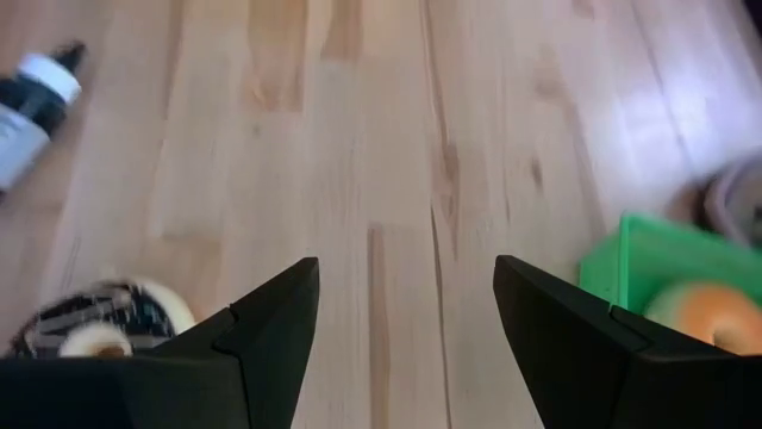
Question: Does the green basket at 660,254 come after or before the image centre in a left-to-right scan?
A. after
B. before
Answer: A. after

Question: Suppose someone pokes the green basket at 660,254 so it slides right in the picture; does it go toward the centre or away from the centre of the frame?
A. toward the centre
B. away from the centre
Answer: B. away from the centre

